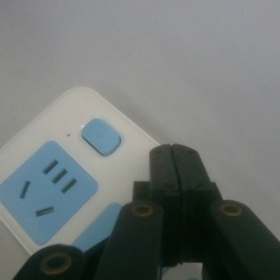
> the blue button @ 101,137 broader than 2.6 centimetres
True or false?
false
> Kindly provide the distance between the blue button @ 101,137 and the blue socket @ 47,189. Report lengths in cm. Reply in plain English.
3.2 centimetres or so.
